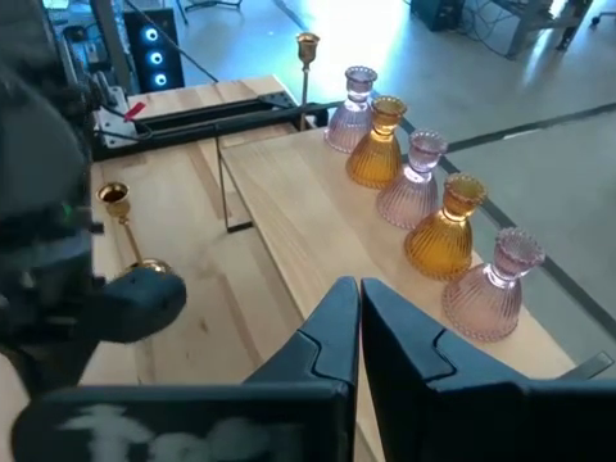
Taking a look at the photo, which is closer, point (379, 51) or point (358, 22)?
point (379, 51)

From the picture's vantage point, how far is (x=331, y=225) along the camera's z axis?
44.1 cm

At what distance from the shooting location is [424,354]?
0.213ft

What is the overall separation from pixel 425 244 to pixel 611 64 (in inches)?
144.39

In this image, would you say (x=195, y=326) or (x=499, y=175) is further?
(x=499, y=175)

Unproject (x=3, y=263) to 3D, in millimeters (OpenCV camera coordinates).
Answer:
(-170, 18, 239)

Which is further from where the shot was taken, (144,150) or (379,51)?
(379,51)

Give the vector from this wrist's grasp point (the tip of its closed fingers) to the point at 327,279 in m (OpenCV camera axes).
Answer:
(0.003, 0.027, 0.286)

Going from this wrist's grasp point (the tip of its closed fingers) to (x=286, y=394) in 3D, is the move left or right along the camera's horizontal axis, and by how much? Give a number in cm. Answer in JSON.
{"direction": "left", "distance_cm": 1.8}

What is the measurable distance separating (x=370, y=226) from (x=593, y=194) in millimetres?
2099

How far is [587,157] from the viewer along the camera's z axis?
2225 millimetres

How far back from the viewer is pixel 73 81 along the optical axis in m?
0.279

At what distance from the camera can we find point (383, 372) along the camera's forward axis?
0.082m

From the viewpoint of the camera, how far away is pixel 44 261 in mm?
262

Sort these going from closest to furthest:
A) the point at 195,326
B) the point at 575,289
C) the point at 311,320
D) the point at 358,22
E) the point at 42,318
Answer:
the point at 311,320, the point at 42,318, the point at 195,326, the point at 575,289, the point at 358,22

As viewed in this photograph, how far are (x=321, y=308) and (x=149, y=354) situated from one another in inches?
18.11

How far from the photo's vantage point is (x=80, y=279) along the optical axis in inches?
11.44

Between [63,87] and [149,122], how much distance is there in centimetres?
51.6

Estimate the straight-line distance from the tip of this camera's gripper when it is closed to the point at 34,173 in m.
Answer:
0.199

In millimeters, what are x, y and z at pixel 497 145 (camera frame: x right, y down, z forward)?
(1052, -474, 2254)

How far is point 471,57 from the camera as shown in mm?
2981

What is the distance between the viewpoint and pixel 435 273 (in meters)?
0.399

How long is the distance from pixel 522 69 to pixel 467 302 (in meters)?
3.131

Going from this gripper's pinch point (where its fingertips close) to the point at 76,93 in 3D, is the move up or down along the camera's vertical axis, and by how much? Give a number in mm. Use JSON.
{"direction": "up", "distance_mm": 108}

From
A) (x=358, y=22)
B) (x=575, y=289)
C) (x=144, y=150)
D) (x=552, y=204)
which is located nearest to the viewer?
(x=144, y=150)

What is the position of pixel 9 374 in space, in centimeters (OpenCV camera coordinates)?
(-32.2, 15.5, 46.3)

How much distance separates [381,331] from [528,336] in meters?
0.344
